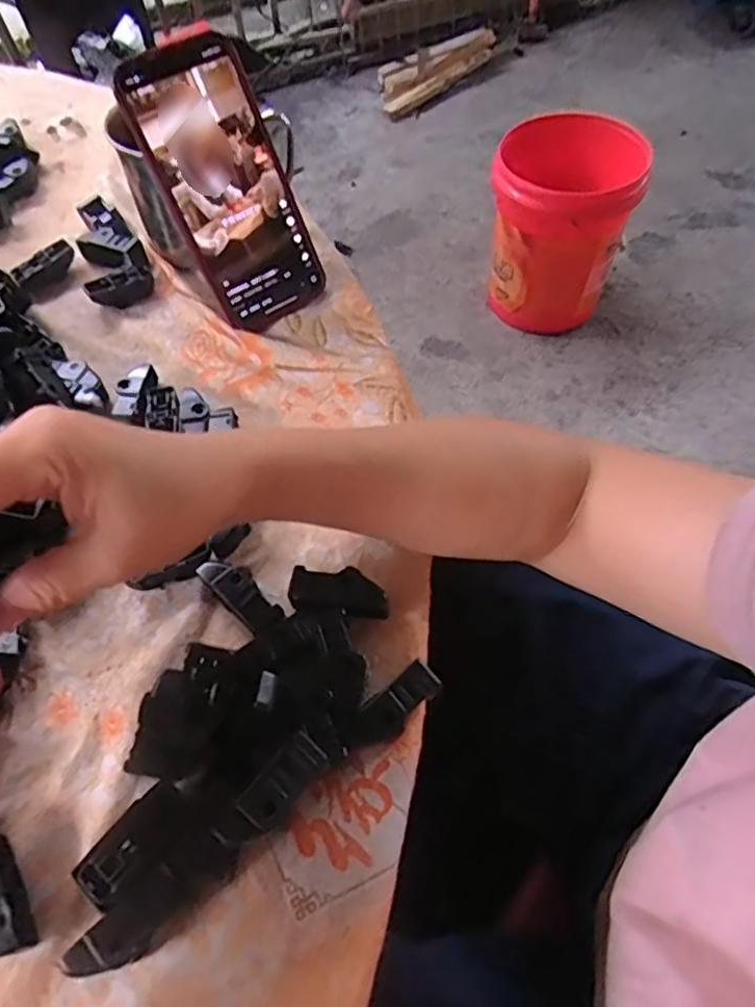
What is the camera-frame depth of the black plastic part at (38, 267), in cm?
43.8
